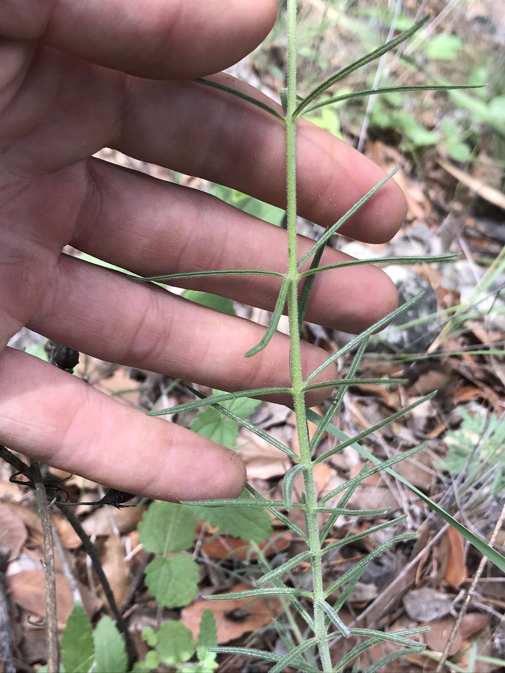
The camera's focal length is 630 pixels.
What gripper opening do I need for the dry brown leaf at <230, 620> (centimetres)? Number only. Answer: 2.3
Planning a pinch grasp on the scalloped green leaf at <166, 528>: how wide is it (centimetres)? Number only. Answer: 2.3
